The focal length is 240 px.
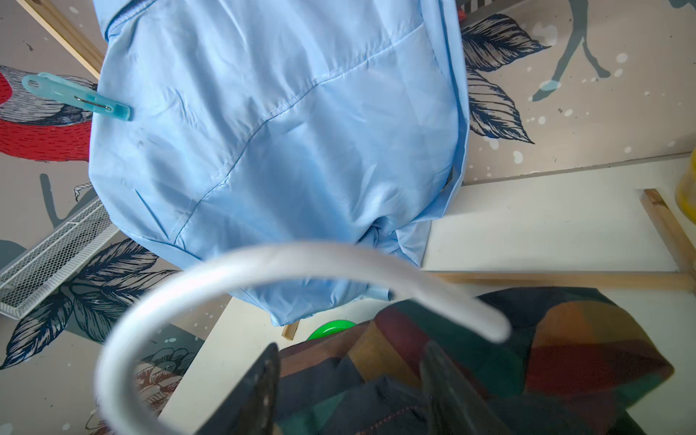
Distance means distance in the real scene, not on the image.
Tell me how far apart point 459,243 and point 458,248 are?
1.2 centimetres

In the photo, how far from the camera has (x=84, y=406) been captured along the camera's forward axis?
499 mm

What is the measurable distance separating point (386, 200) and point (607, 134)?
0.433 metres

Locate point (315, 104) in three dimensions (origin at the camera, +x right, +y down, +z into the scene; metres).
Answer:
(-0.037, -0.112, 0.266)

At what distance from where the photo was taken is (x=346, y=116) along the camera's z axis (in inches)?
11.12

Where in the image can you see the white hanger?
[282,259]

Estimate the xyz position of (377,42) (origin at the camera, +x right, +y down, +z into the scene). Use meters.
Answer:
(0.028, -0.163, 0.248)

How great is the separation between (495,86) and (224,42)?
1.523ft

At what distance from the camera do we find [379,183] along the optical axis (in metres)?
0.363

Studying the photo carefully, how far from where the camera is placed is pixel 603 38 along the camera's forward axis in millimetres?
369

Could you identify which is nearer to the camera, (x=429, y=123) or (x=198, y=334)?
(x=429, y=123)

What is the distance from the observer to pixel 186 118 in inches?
8.76

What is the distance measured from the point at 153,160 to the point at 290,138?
0.133 metres

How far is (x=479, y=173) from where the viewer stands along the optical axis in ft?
1.880

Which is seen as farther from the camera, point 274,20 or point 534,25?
point 534,25

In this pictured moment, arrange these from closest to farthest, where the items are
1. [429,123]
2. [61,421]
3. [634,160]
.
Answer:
[429,123]
[634,160]
[61,421]

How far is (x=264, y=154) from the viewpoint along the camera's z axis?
27.9cm

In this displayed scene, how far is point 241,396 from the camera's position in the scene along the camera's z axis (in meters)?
0.063
